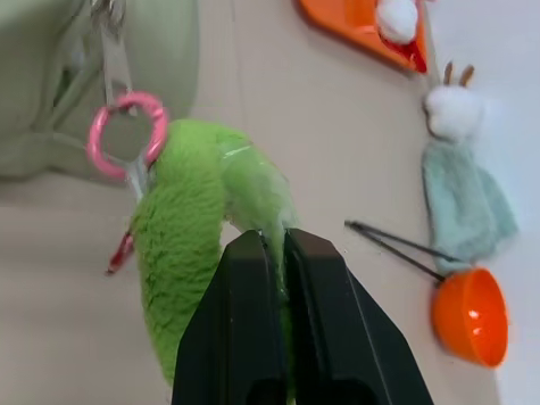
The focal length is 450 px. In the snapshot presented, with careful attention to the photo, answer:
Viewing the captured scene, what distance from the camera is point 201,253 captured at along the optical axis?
0.10 m

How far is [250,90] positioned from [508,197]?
1.289ft

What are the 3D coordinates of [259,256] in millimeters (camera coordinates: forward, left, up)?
(79, 2, -9)

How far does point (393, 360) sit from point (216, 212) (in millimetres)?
52

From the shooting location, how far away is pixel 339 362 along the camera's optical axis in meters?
0.06

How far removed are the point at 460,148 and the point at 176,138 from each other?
0.51m

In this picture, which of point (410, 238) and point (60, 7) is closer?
point (60, 7)

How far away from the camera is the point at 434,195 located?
53.9 cm

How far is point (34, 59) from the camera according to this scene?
163 millimetres

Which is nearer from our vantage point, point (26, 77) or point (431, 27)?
point (26, 77)

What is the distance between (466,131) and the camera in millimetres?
591

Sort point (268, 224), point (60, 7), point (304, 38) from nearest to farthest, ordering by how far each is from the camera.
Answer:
point (268, 224)
point (60, 7)
point (304, 38)

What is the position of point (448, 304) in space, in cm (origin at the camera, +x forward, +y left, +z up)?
(48.9, -18.7, -10.7)

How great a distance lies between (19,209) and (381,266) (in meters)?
0.34

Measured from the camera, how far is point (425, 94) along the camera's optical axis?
0.61m

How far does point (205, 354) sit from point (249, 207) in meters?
0.04

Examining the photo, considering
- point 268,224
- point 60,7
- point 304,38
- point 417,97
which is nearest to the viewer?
point 268,224

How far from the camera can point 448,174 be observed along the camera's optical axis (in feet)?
1.78

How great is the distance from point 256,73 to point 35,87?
0.764ft

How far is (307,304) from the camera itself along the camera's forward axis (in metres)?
0.07

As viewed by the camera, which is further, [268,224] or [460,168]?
[460,168]

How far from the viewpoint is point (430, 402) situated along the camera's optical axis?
2.45 inches

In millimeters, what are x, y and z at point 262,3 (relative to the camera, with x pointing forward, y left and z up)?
(408, 8, 182)
